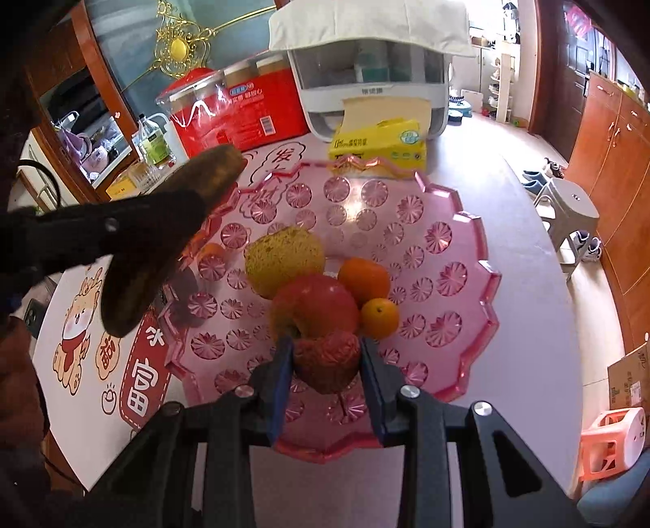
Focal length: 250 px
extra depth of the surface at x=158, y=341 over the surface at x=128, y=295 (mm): 171
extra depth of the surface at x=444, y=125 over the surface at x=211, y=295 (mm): 110
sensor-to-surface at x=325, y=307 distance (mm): 165
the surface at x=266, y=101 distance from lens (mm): 385
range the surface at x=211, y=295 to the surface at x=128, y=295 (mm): 143
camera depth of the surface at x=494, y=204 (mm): 265
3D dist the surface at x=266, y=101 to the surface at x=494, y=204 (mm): 438
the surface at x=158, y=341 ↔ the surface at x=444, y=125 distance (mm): 539
